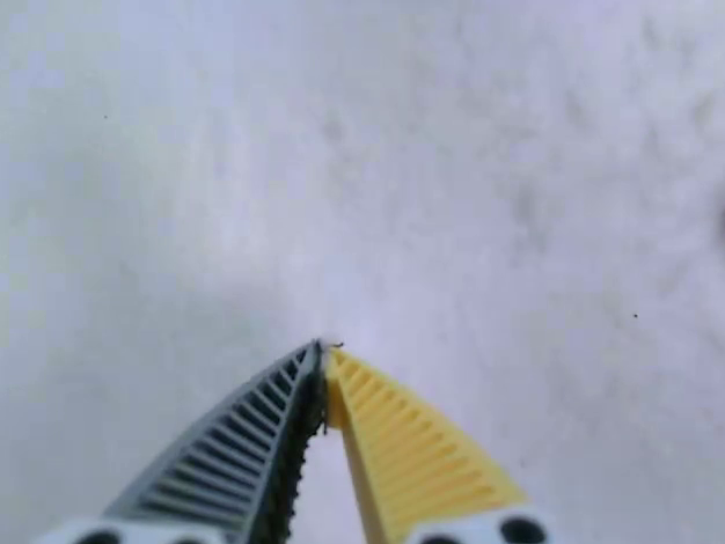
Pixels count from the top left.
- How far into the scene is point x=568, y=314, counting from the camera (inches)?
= 6.3
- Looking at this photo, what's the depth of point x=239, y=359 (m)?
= 0.165
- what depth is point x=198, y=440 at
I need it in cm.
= 9.7
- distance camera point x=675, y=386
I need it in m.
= 0.155
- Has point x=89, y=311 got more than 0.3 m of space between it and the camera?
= No
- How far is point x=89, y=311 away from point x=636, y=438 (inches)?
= 6.8
